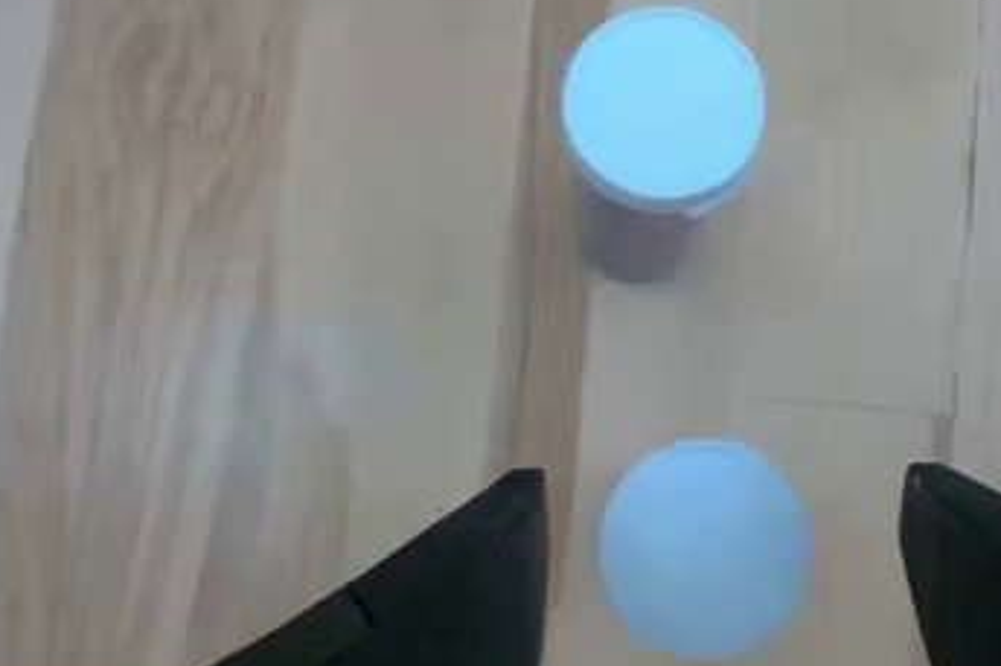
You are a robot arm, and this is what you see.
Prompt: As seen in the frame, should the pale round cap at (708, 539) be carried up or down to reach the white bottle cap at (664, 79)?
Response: Up

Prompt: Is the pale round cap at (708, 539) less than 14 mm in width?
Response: No

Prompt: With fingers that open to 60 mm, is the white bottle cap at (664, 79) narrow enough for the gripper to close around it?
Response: Yes

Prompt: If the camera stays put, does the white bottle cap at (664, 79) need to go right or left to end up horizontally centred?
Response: Left

